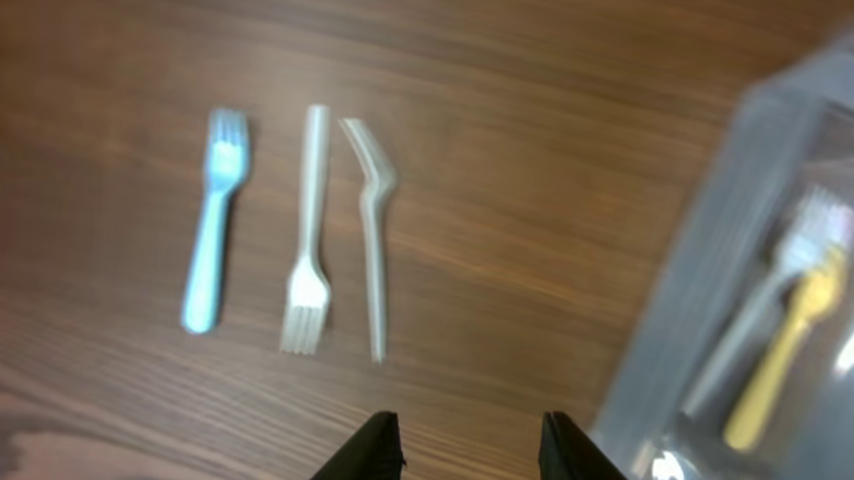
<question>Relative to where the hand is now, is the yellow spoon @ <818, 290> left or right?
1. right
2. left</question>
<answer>1</answer>
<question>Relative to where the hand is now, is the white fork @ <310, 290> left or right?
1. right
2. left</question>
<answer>2</answer>
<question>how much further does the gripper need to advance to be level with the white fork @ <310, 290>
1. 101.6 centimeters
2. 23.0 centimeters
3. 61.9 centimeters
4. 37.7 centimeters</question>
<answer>2</answer>
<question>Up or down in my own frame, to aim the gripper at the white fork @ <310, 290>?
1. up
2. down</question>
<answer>2</answer>
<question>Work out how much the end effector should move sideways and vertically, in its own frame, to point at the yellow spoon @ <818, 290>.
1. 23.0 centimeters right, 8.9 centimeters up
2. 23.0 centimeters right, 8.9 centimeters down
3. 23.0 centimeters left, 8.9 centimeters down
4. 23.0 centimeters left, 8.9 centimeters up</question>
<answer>2</answer>
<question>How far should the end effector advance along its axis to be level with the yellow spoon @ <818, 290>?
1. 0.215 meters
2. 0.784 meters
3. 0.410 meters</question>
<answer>1</answer>
